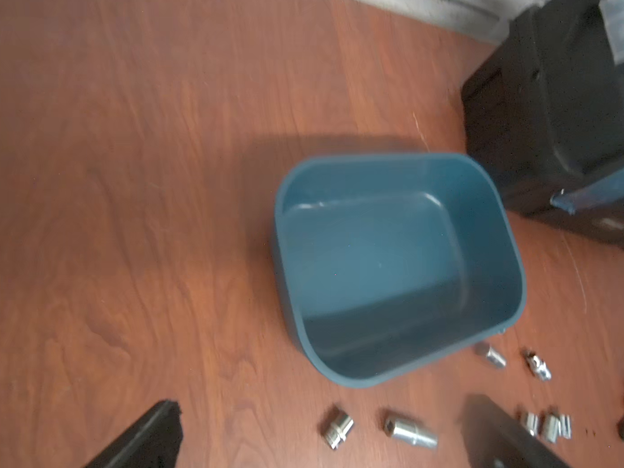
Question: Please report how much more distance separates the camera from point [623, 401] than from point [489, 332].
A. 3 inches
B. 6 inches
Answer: B

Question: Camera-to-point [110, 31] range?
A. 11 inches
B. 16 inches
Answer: A

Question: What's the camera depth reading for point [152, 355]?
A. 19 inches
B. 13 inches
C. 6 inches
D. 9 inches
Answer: D

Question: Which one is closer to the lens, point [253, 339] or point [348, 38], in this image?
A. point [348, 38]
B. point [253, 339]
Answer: B

